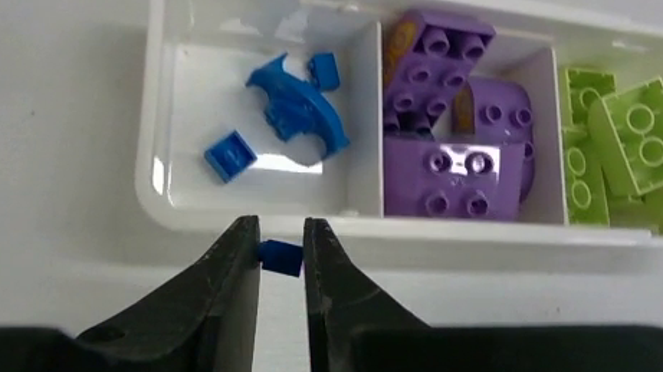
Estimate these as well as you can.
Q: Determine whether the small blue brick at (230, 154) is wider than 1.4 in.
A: No
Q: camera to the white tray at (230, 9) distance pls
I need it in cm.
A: 22.1 cm
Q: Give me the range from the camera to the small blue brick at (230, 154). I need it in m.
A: 0.232 m
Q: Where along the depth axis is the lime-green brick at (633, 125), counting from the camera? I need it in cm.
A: 26.3 cm
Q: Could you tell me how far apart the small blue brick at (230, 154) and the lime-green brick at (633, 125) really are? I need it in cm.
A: 18.8 cm
